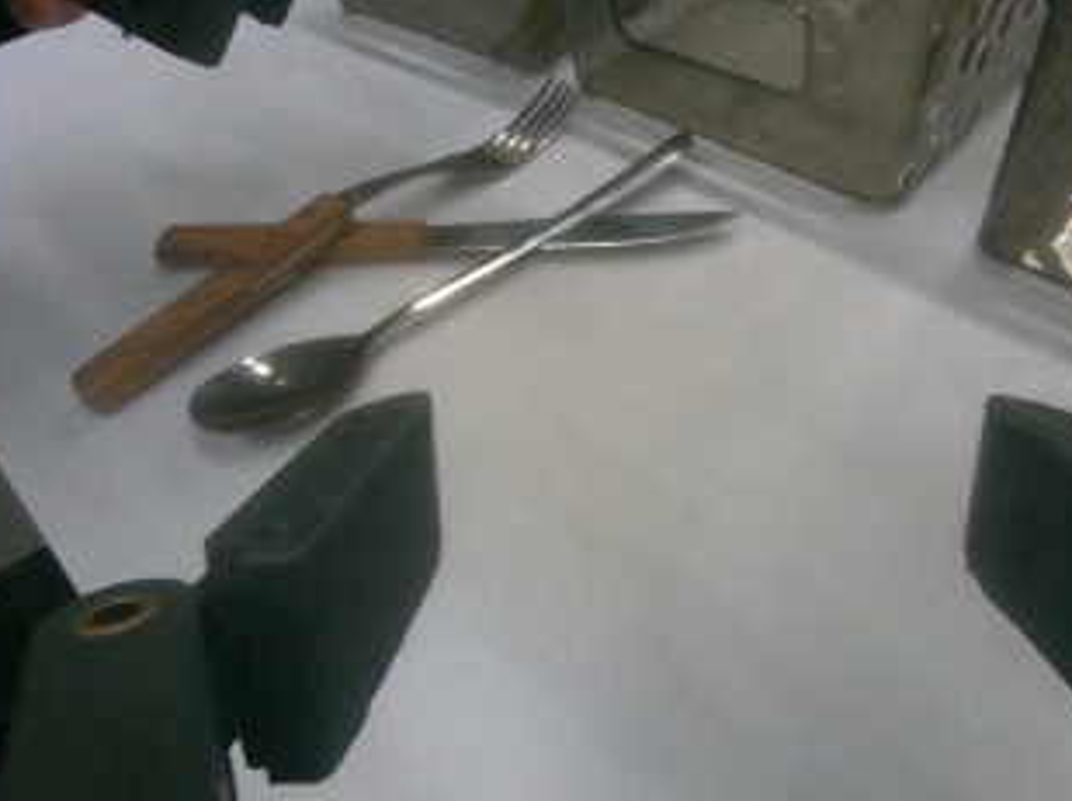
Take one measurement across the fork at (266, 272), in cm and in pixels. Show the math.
True size ≈ 20.5 cm
Edge pixels: (77, 386), (574, 88)
Apparent size = √((574 - 77)² + (386 - 88)²) = 579 px
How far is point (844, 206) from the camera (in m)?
0.26
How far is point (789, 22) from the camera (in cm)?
22.5
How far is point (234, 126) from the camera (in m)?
0.33
